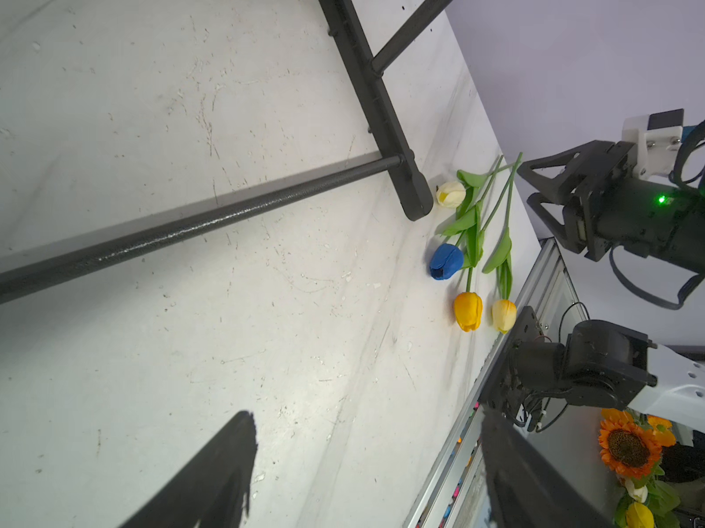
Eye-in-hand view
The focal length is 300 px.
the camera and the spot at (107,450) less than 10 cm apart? No.
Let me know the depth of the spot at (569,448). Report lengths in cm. 50.0 cm.
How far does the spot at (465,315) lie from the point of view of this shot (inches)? 13.7 in.
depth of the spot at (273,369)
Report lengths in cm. 23.4 cm.
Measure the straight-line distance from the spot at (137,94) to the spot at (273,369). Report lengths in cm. 20.4 cm.
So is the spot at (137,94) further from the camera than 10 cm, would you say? Yes.
